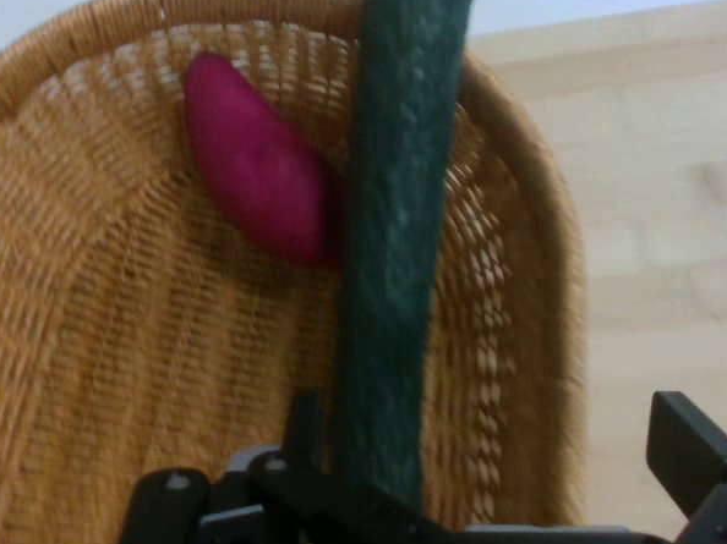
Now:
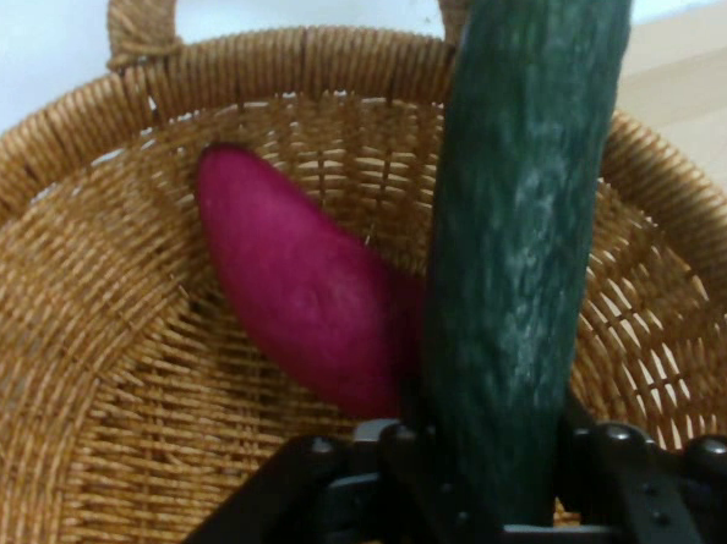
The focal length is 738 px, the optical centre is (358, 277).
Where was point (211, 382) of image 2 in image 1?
[176, 230]
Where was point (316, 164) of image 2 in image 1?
[277, 83]
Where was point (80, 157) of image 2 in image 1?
[107, 41]
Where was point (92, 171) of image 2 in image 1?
[114, 56]
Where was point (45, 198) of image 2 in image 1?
[79, 68]
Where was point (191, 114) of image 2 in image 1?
[188, 25]
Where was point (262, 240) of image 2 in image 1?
[224, 119]
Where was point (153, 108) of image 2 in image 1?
[163, 16]
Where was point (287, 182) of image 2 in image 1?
[250, 86]
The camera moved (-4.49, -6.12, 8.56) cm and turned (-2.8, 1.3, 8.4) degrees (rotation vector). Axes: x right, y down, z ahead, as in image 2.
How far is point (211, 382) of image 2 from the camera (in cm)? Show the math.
In image 1: (176, 230)
Lens distortion: small
Without the rotation = (176, 230) rotated by (2.8, -1.3, -8.4) degrees = (150, 222)
Disparity in y = 222 − 382 = -160 px
Pixels from centre = 222 − 277 = -55 px
Depth = (focal length × move down − pixels from centre × move ahead) ÷ disparity = (738 × (-6.12) − (-55) × 8.56) ÷ (-160) = (-4516.56 − (-470.8)) ÷ (-160) = -4045.76 ÷ (-160) = 25.3 cm
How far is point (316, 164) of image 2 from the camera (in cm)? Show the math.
In image 1: (277, 83)
Lens distortion: small
Without the rotation = (277, 83) rotated by (2.8, -1.3, -8.4) degrees = (228, 59)
Disparity in y = 59 − 164 = -105 px
Pixels from centre = 59 − 277 = -218 px
Depth = (focal length × move down − pixels from centre × move ahead) ÷ disparity = (738 × (-6.12) − (-218) × 8.56) ÷ (-105) = (-4516.56 − (-1866.08)) ÷ (-105) = -2650.48 ÷ (-105) = 25.2 cm
